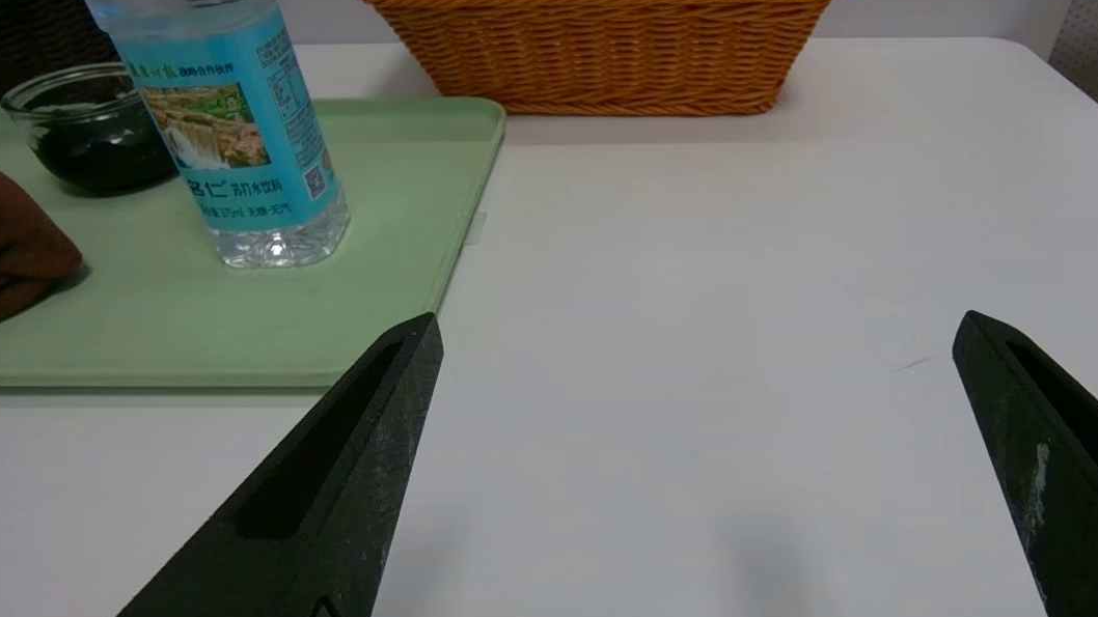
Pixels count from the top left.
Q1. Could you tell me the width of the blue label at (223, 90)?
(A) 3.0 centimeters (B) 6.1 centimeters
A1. B

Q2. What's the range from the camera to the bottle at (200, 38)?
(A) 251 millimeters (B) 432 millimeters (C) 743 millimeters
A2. A

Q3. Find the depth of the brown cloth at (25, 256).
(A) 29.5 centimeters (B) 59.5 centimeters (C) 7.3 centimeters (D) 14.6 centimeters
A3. A

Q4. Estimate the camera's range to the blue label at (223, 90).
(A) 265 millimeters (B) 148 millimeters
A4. A

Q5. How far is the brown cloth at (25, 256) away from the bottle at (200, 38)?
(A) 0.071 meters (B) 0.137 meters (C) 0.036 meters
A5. B

